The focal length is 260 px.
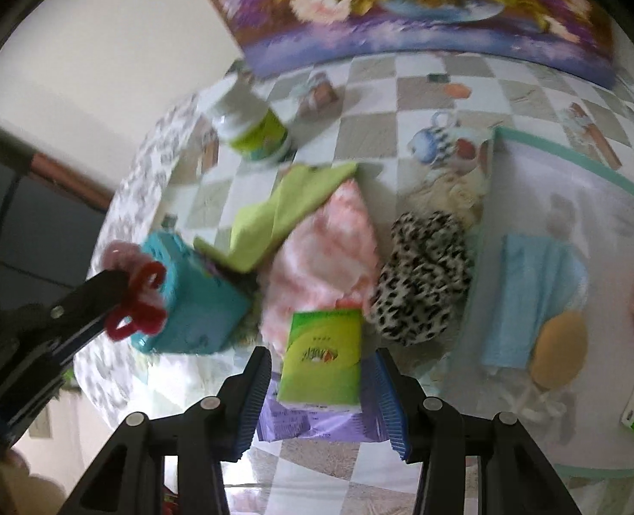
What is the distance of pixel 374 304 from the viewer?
140 mm

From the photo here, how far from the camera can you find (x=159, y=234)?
0.588 feet

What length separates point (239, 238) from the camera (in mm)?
254

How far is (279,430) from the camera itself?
161 millimetres

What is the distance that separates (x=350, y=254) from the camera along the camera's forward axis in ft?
0.59

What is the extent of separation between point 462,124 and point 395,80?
0.355 ft

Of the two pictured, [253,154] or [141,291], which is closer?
[141,291]

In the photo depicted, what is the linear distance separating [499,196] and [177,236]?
24.8cm

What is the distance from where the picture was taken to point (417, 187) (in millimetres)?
202

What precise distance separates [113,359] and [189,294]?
0.31m

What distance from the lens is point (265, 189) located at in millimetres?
267

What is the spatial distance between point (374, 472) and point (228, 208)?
11.35 inches

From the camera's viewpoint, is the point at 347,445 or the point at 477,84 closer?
the point at 347,445

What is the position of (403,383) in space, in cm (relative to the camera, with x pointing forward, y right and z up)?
(8.4, 3.2, -4.5)

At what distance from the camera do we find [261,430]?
6.60 inches

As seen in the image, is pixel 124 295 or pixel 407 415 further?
pixel 124 295

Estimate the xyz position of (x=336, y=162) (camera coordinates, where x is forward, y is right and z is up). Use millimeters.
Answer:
(243, 18, 92)

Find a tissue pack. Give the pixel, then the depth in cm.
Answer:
(322, 359), 14.1 cm
